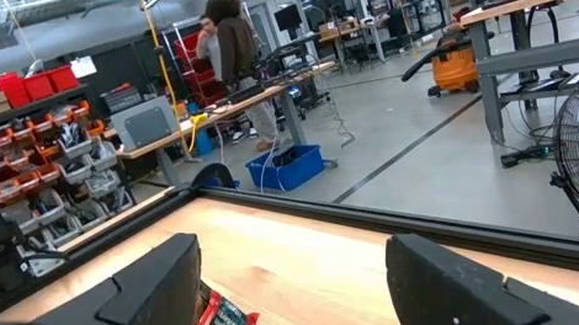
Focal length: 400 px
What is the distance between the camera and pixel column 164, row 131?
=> around 2.41 metres
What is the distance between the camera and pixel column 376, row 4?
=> around 5.13 metres
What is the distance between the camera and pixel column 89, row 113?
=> around 2.25 metres
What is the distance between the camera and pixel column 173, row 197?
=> around 0.83 metres
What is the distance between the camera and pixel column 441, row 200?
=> around 2.20 metres
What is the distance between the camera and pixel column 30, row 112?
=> around 2.05 metres
